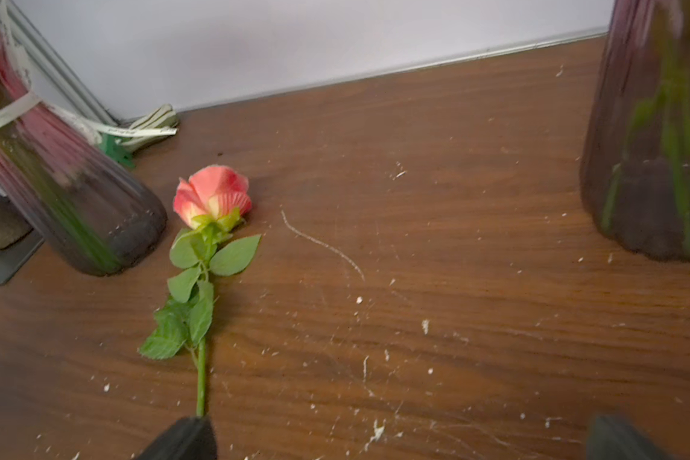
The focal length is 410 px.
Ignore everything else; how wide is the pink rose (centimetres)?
around 5.1 cm
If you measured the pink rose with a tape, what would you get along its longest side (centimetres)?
around 7.5 cm
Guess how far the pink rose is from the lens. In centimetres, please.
around 40.4 cm
